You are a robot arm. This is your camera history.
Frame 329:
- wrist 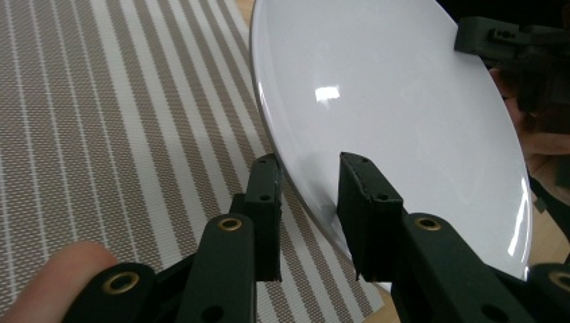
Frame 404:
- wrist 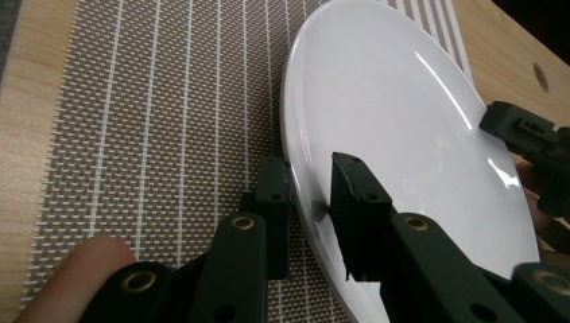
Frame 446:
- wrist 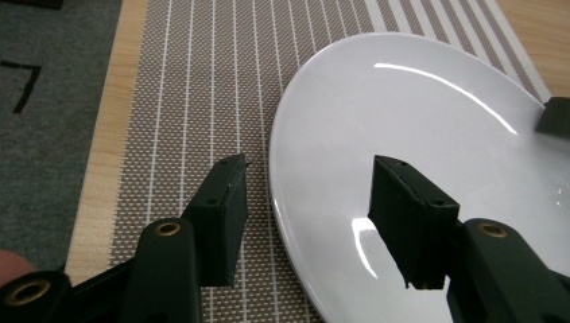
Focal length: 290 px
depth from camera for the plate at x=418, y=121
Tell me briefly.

Approximately 176 mm.

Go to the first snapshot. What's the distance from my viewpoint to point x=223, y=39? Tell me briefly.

That's 293 mm.

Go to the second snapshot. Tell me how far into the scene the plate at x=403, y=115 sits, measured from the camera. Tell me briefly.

About 188 mm.

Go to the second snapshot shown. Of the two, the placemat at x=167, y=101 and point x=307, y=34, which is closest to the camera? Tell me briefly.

The placemat at x=167, y=101, by the look of it.

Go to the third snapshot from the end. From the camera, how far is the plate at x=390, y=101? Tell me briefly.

Somewhere near 182 mm.

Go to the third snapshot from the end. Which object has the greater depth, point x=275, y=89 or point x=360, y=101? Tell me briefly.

Point x=360, y=101 is the more distant one.

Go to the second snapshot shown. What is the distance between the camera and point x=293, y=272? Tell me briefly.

Its depth is about 118 mm.

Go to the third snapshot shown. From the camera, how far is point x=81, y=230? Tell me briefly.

Approximately 112 mm.

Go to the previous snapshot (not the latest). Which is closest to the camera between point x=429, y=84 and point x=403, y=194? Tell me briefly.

Closer: point x=403, y=194

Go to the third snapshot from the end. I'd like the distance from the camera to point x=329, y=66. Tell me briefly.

The depth is 162 mm.

